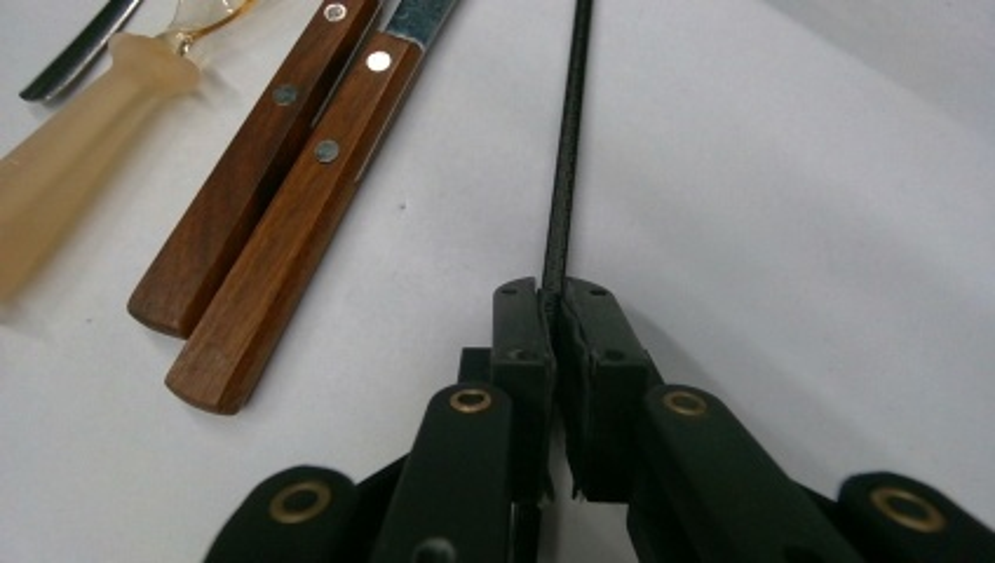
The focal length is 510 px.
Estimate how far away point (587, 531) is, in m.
0.090
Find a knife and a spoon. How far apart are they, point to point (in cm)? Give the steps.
Knife: pixel (217, 371), depth ≈ 10.6 cm
Spoon: pixel (57, 167), depth ≈ 11.8 cm
Offset across the image ≈ 6.3 cm
Depth offset = 11.8 - 10.6 = 1.2 cm
Total distance = √(offset across the image² + depth offset²) = √(6.3² + 1.2²) = 6.4 cm
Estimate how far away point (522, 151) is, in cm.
12.6
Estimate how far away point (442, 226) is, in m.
0.122
